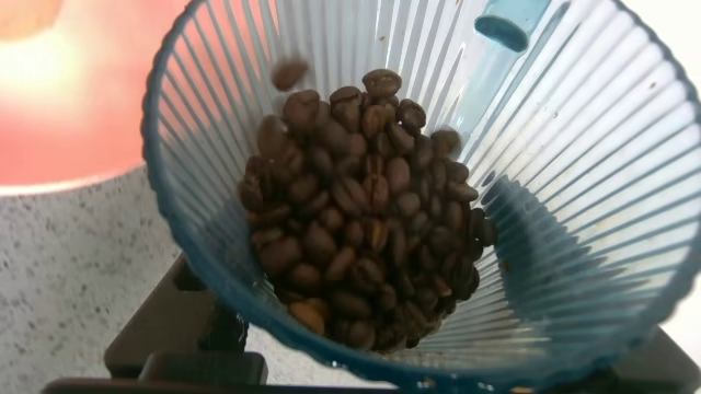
Measured from the camera, the closer of the pink bowl at <66, 99> and the spot at <94, 268> is the pink bowl at <66, 99>.
Measured from the camera, the closer of the spot at <158, 241> and the spot at <138, 23> is the spot at <138, 23>.
Measured from the camera, the closer of the spot at <100, 286> and the spot at <38, 141> is the spot at <38, 141>.
Straight-line distance, the spot at <138, 23> to the pink bowl at <66, 99>: 4.4 cm.
